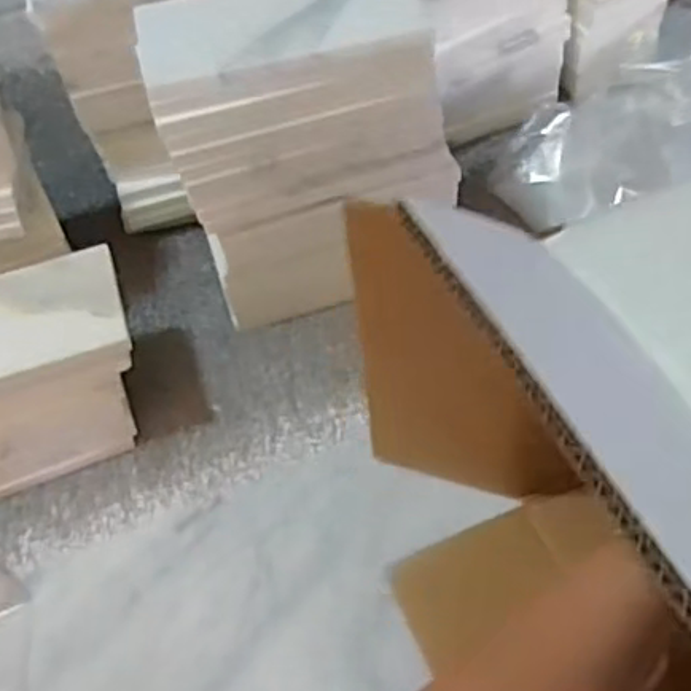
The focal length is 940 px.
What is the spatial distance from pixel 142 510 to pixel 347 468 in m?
0.12

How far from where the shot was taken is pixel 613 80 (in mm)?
724

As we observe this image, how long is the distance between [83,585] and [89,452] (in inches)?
3.14

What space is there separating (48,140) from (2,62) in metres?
0.11

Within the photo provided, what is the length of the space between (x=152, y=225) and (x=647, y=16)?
15.84 inches

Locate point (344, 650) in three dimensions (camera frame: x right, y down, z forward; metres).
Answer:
(0.000, 0.152, 0.479)

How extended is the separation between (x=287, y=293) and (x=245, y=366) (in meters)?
0.06

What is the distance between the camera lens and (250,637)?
1.608 feet

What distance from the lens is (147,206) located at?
26.02 inches

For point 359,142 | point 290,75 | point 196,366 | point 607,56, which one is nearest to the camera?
point 290,75

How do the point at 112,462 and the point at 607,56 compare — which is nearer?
the point at 112,462

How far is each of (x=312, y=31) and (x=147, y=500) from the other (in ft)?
0.92

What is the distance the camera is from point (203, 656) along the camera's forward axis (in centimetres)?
48.7

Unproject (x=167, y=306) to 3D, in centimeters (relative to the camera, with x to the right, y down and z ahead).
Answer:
(-12.1, -2.7, 64.4)

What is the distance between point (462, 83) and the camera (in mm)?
658

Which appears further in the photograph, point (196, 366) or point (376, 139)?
point (196, 366)

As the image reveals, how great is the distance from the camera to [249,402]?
588mm

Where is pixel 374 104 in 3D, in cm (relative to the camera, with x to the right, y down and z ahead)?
(1.6, -13.4, 51.3)

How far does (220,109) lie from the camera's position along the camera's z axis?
1.591 ft

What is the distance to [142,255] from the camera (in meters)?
0.67

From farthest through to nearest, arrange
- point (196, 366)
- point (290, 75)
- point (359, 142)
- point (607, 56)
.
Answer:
1. point (607, 56)
2. point (196, 366)
3. point (359, 142)
4. point (290, 75)

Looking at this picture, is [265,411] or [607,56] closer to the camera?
[265,411]

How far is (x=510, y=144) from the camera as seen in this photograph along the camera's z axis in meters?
0.67
